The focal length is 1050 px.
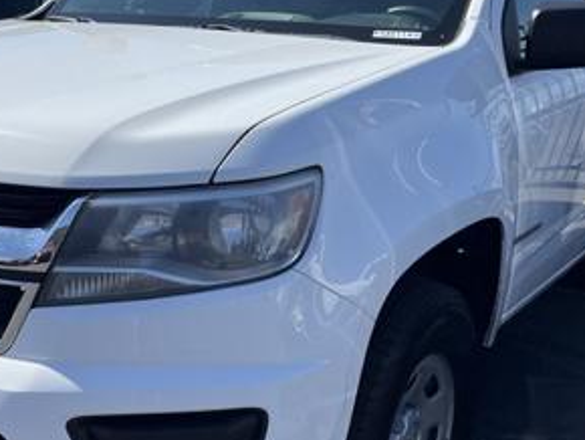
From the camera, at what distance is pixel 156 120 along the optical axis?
2.11 meters

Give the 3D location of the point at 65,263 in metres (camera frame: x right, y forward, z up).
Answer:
(-0.44, 1.99, -0.08)

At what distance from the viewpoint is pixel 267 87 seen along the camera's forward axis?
2.35m

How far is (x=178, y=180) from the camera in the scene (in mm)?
2014

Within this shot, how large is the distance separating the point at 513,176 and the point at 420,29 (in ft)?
1.62

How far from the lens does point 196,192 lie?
203 cm

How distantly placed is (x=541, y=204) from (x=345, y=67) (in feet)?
3.69

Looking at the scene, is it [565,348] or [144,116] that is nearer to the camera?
[144,116]

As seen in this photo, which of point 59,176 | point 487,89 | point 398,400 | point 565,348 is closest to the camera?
point 59,176

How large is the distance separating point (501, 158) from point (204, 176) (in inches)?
46.4

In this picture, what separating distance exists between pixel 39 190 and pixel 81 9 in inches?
75.5

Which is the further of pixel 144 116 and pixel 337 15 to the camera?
pixel 337 15

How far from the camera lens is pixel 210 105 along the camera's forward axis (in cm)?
221

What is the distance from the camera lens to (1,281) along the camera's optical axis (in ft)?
6.65

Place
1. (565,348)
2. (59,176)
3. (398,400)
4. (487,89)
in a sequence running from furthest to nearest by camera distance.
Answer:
(565,348) → (487,89) → (398,400) → (59,176)

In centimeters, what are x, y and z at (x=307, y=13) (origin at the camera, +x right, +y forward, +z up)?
(4, 330, 65)

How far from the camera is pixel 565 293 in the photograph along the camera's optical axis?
571cm

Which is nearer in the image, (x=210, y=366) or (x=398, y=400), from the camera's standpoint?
(x=210, y=366)

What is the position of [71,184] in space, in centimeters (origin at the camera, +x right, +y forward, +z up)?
(-42, 198, 7)

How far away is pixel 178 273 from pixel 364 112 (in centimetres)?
60

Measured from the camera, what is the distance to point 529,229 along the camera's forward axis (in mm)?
3352

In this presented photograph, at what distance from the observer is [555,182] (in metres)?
3.57

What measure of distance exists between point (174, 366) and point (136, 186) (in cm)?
35
